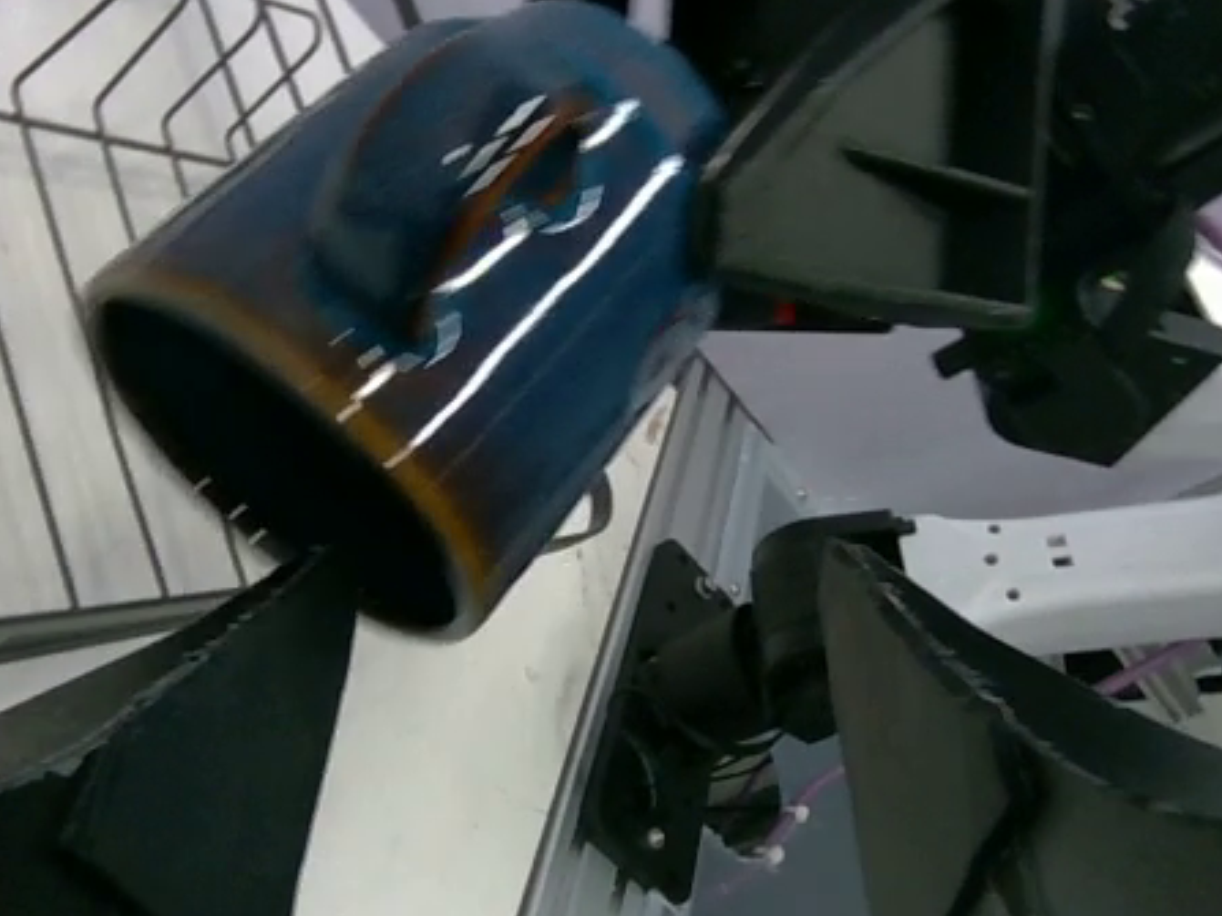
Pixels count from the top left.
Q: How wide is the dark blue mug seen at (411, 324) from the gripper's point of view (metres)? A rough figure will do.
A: 0.06 m
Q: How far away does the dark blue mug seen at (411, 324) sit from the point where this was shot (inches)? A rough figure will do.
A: 5 in
